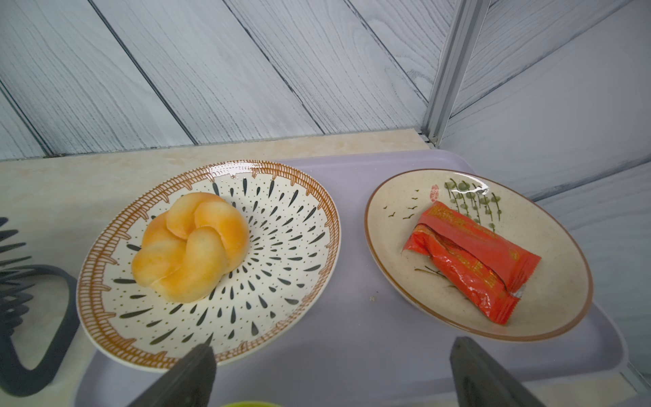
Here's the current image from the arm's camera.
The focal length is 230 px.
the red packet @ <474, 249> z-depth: 18.3 centimeters.
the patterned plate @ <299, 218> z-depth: 22.6 centimeters.
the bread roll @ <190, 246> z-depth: 17.4 centimeters.
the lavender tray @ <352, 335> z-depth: 17.1 centimeters.
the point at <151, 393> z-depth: 7.1 centimeters.
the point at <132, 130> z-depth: 37.3 centimeters.
